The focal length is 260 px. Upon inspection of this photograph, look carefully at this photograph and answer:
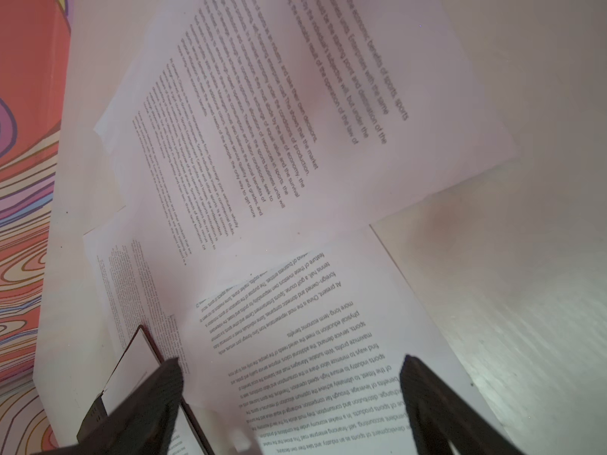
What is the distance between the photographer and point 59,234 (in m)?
0.399

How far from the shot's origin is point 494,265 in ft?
0.389

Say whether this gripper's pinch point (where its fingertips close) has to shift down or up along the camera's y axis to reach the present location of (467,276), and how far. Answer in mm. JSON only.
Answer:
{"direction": "up", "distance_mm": 29}

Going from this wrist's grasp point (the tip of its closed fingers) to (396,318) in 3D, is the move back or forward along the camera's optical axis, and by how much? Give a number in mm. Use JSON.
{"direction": "forward", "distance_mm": 50}

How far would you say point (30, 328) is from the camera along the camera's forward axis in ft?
1.958

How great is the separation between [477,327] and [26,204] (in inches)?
24.67

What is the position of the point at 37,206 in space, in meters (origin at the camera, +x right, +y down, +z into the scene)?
(-0.468, -0.034, 0.420)

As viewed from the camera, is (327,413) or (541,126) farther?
(327,413)

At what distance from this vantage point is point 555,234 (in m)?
0.107

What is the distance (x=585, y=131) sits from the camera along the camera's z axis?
3.90 inches

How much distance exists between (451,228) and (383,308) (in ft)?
0.177

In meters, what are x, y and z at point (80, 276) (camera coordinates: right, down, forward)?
(-0.350, 0.073, 0.379)

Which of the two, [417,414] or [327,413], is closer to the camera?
[417,414]

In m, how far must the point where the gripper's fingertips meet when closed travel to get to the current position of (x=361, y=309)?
0.072

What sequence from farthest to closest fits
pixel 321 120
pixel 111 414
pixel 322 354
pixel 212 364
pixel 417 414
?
pixel 212 364 → pixel 322 354 → pixel 321 120 → pixel 417 414 → pixel 111 414

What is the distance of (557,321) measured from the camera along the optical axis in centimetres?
11.1

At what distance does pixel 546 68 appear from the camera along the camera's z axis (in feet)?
0.332

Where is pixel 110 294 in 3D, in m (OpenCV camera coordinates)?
(-0.263, 0.086, 0.331)

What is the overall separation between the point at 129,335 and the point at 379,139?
0.371 meters

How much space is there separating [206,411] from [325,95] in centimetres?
29.1

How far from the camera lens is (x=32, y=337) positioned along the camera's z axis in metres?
0.624

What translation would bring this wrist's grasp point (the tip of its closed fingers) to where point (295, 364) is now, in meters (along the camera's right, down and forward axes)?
(0.000, 0.043, 0.091)

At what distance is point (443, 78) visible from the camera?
0.117 meters

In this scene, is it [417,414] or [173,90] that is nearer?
[417,414]

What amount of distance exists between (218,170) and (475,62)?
16.3cm

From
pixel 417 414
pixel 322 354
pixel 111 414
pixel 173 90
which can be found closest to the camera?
pixel 111 414

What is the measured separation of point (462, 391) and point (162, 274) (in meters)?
0.260
